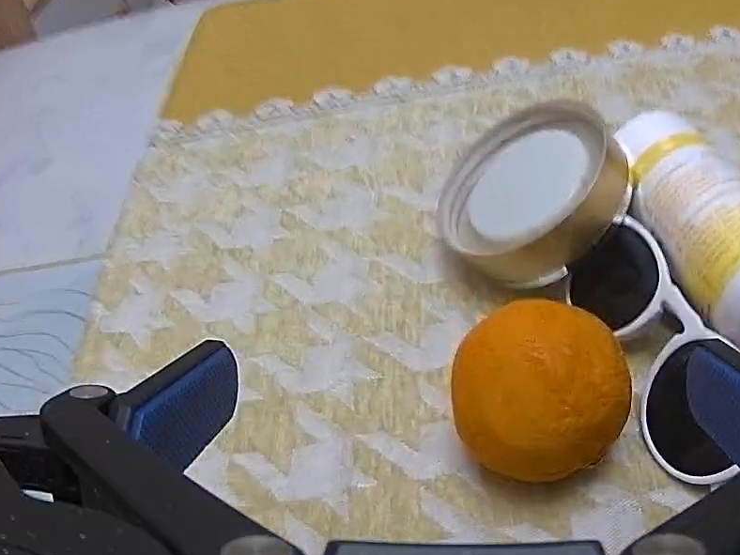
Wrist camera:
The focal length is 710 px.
[request] Camera-to-orange ball range?
a) 350 mm
b) 181 mm
[reply] b)
[request] Width of the orange ball please.
a) 32 mm
b) 51 mm
[reply] b)
